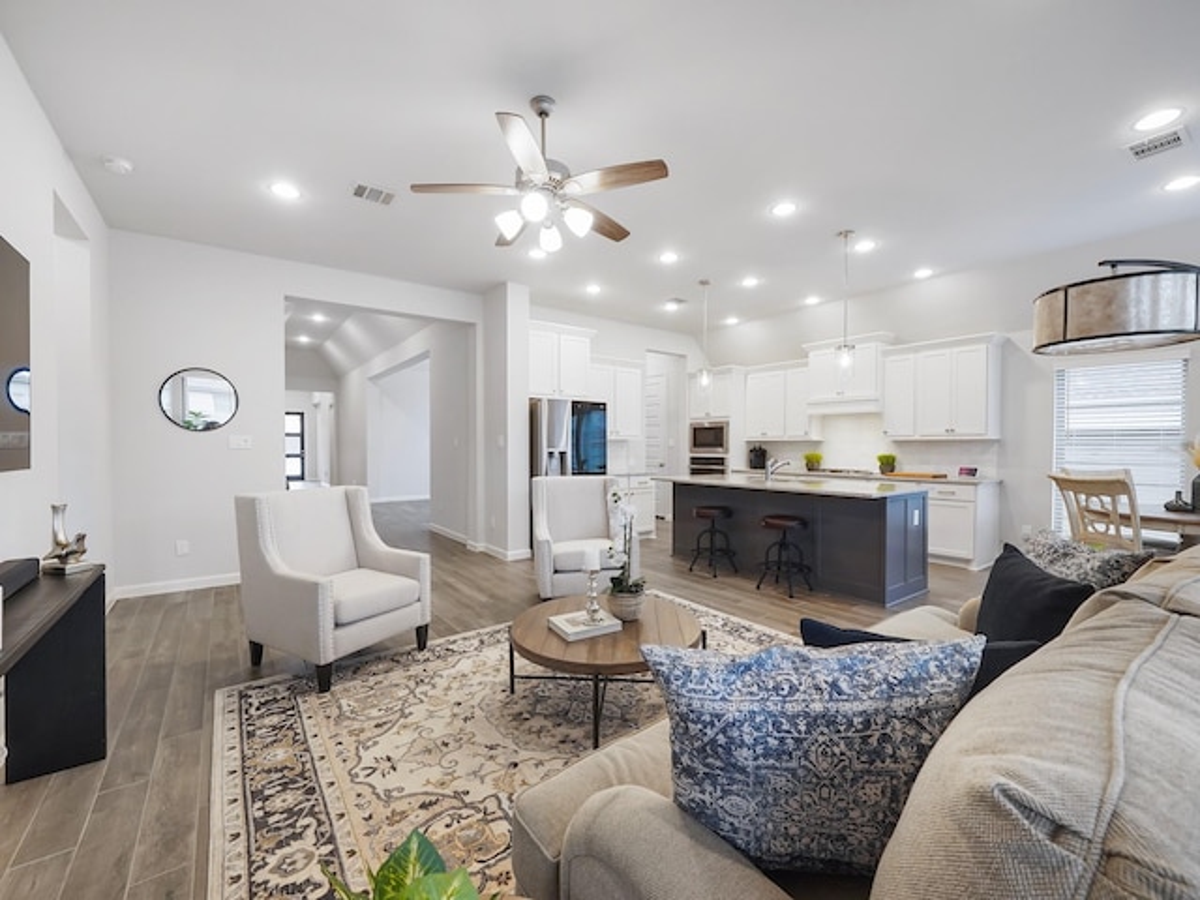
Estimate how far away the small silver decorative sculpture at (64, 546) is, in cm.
215.6
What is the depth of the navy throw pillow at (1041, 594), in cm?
155.0
